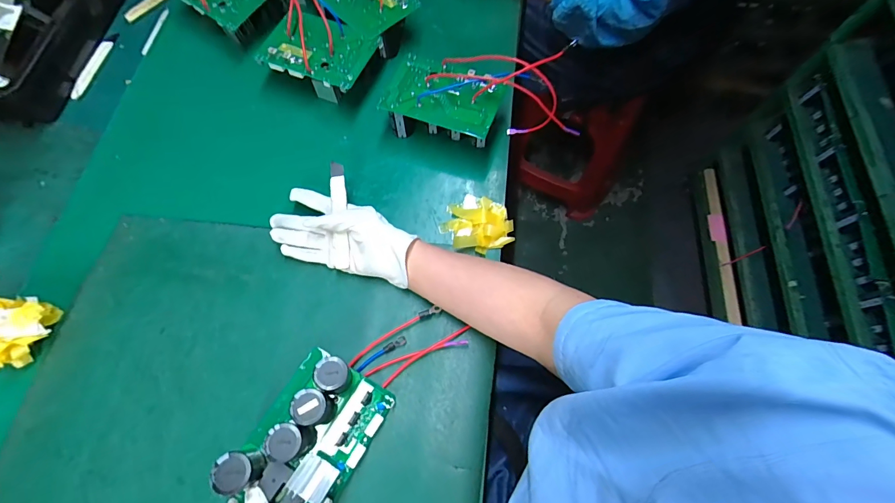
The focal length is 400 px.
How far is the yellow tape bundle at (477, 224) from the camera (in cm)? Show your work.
Opposite edges: (439, 226), (513, 225)
True span ≈ 9.9 cm
Apparent span = √((513 − 439)² + (226 − 225)²) = 74 px
Distance = focal length × true span ÷ apparent span = 400 × 9.9 ÷ 74 = 53.5 cm
